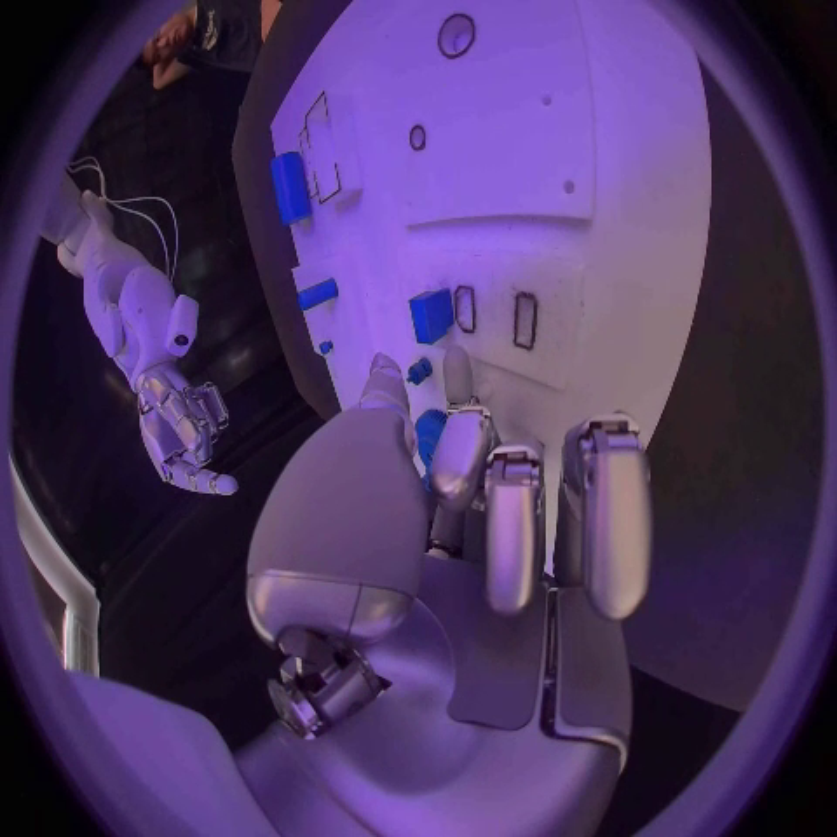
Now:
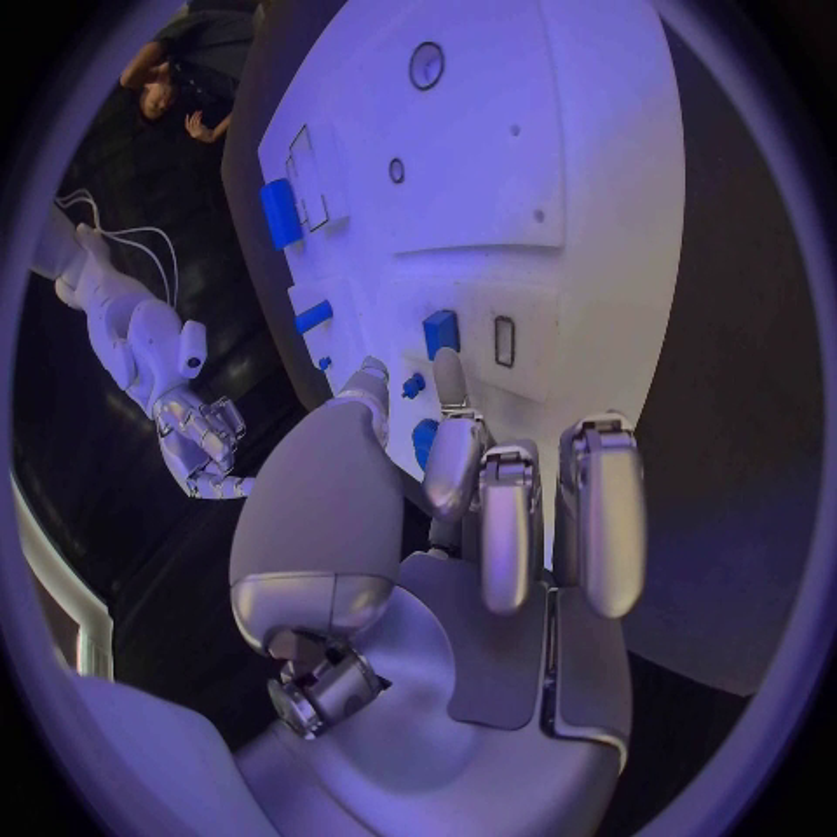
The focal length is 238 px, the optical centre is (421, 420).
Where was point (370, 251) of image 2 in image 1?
[382, 225]
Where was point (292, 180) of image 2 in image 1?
[304, 152]
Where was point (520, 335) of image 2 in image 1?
[543, 314]
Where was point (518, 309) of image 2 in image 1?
[542, 285]
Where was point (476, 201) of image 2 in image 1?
[502, 169]
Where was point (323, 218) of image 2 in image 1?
[335, 188]
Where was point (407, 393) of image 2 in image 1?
[412, 378]
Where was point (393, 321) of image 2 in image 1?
[402, 299]
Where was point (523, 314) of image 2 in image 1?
[548, 291]
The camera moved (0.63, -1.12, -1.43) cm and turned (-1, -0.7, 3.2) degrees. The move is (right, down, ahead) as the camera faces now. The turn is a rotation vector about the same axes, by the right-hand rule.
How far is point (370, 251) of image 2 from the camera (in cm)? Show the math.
In image 1: (382, 225)
Lens distortion: too large to triangulate
Estimated depth ≈ 15.9 cm
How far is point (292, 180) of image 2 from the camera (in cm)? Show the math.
In image 1: (304, 152)
Lens distortion: too large to triangulate
Estimated depth ≈ 16.0 cm
